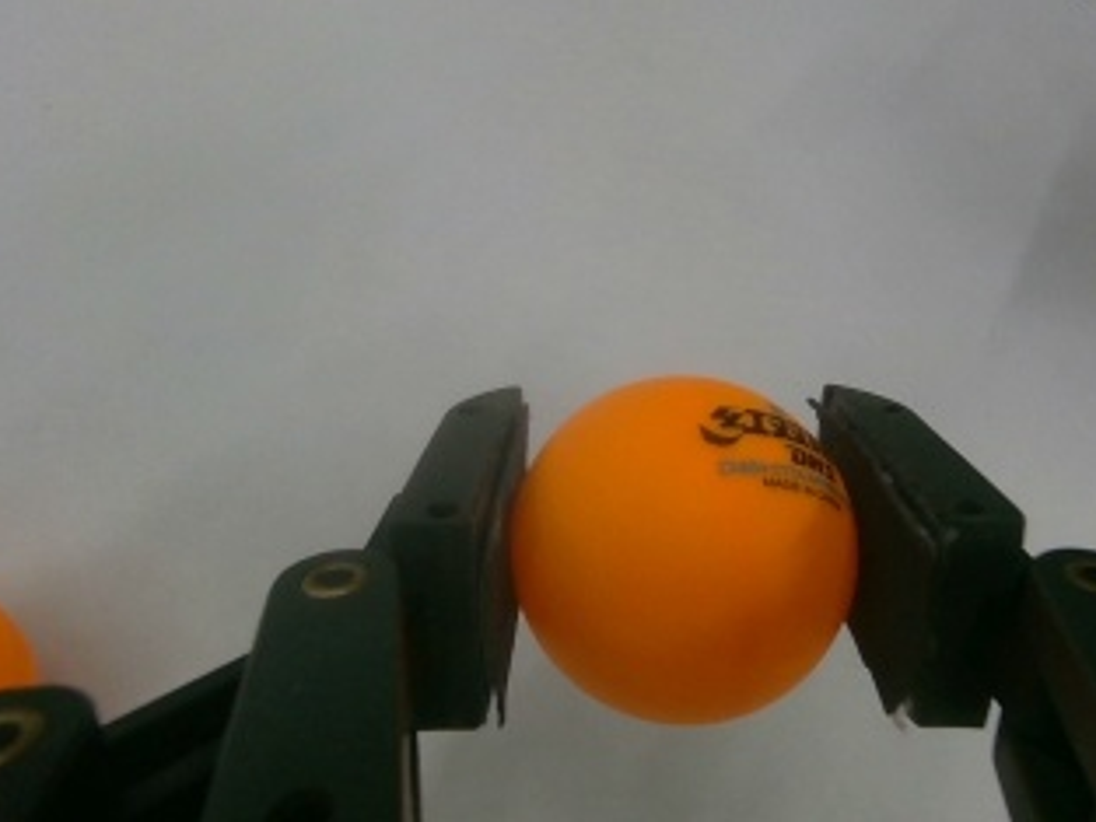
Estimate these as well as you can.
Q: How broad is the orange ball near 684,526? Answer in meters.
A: roughly 0.03 meters
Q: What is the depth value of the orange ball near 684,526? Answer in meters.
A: roughly 0.07 meters
